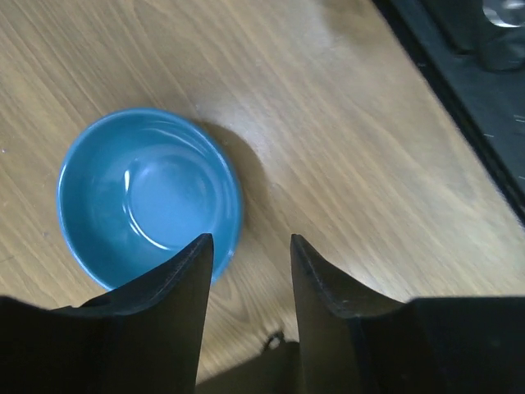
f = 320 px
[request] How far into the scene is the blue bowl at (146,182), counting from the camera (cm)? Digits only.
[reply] 22
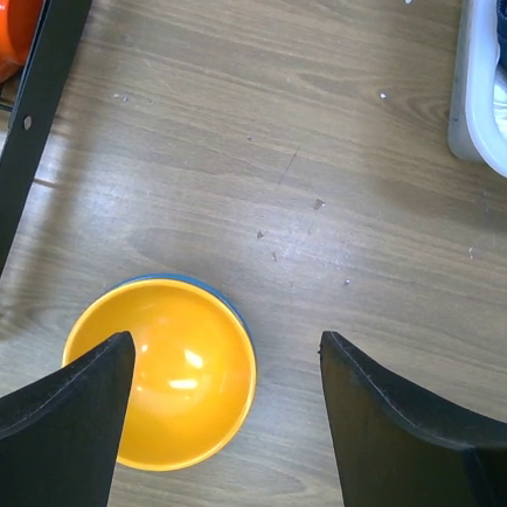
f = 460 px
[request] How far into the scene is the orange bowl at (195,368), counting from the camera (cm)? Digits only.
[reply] 31
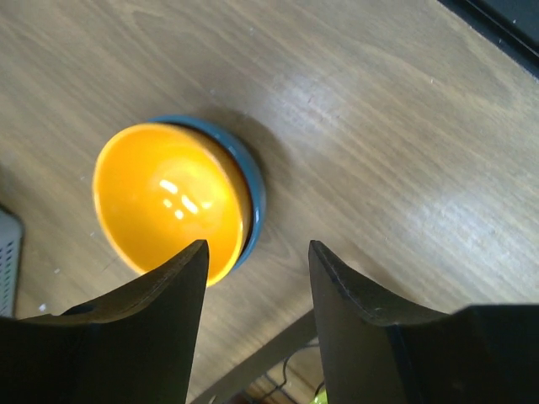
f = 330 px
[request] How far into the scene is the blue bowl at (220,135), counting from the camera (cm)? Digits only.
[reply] 20
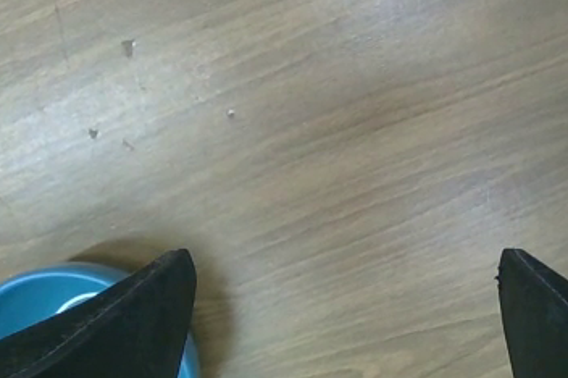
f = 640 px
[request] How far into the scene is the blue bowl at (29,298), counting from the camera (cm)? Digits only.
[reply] 31
